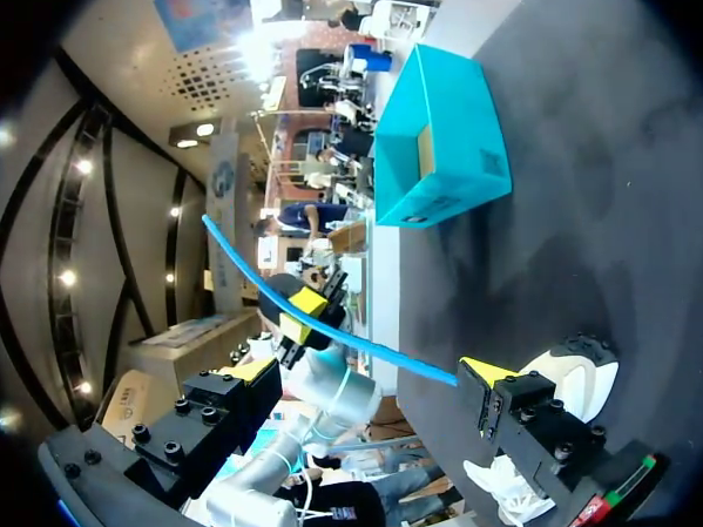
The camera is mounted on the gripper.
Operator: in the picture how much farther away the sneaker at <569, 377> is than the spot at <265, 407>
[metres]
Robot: 0.04 m
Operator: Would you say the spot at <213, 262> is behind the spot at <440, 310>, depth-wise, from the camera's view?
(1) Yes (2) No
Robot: (1) Yes
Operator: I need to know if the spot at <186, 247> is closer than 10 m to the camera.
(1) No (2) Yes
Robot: (2) Yes
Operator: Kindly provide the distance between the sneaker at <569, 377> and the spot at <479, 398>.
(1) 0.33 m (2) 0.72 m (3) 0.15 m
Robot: (3) 0.15 m
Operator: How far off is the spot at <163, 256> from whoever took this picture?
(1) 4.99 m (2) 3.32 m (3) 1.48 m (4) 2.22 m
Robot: (1) 4.99 m
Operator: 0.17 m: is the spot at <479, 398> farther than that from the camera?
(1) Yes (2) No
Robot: (2) No
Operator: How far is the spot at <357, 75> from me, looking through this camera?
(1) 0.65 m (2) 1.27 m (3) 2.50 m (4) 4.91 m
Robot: (4) 4.91 m
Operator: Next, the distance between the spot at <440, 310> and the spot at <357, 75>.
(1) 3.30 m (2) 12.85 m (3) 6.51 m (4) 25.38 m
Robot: (3) 6.51 m
